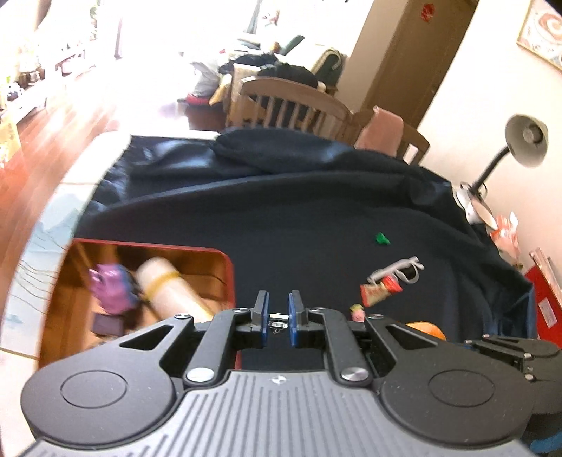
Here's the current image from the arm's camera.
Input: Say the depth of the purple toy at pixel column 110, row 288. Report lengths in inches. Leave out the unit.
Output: 8.4
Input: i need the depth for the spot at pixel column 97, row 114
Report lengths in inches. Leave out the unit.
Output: 73.8
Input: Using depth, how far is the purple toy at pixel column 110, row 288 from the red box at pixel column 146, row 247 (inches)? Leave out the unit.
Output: 2.3
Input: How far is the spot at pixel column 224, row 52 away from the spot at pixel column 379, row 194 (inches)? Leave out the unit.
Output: 106.1
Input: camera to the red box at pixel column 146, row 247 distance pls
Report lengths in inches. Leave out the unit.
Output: 9.7
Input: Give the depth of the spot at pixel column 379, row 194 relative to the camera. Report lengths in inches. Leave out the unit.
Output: 19.2
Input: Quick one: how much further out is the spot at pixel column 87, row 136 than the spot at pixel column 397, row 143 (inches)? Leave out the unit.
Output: 22.9
